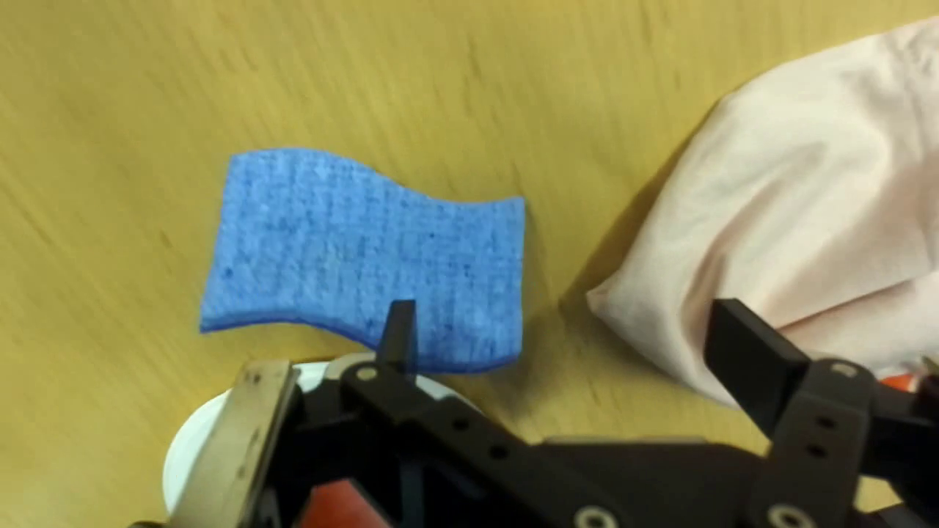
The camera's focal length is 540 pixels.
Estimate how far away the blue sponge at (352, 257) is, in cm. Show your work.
True size ≈ 10.8 cm
Edge pixels: (218, 233), (520, 289)
Size in the image = √((520 − 218)² + (289 − 233)²) = 307 px
Distance from the camera = focal length × true size / size in the image = 540 × 10.8 / 307 = 19.0 cm
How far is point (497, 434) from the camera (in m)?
0.089
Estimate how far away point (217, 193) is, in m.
0.207
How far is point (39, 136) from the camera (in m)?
0.194
